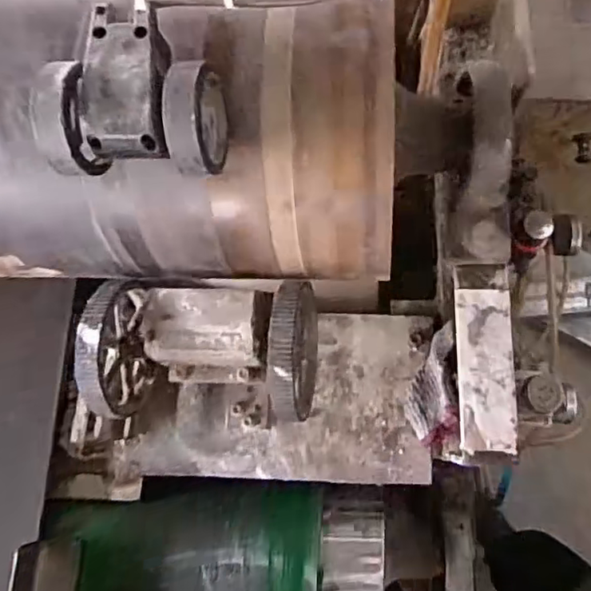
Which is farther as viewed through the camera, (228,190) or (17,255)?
(17,255)

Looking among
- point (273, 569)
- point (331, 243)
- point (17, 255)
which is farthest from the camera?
point (273, 569)

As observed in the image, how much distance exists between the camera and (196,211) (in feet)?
1.274

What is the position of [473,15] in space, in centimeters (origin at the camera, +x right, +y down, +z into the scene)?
(16.7, -26.4, 50.5)

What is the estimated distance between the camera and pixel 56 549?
55.9 cm

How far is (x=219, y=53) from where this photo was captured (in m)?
0.351

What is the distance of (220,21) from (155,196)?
0.118 meters

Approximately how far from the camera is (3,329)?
680mm

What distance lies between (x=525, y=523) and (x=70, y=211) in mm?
1027

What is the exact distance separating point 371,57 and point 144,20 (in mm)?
131

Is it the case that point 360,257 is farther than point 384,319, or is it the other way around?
point 384,319

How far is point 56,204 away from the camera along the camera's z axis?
15.70 inches

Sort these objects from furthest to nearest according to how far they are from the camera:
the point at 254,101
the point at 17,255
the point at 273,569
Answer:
the point at 273,569, the point at 17,255, the point at 254,101

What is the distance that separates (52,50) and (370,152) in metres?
0.212

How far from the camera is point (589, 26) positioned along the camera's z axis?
511mm

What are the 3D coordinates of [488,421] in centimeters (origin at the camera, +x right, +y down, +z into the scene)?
(15.4, 10.0, 44.8)

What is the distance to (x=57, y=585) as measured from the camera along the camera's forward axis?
0.558 metres

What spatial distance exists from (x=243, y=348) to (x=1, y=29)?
10.50 inches

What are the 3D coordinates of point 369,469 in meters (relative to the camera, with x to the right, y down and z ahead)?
(0.071, 0.161, 0.542)

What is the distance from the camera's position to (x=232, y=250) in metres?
0.412

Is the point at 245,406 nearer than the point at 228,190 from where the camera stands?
No

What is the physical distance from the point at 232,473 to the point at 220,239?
256 millimetres

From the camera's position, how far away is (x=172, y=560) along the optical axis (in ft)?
1.801
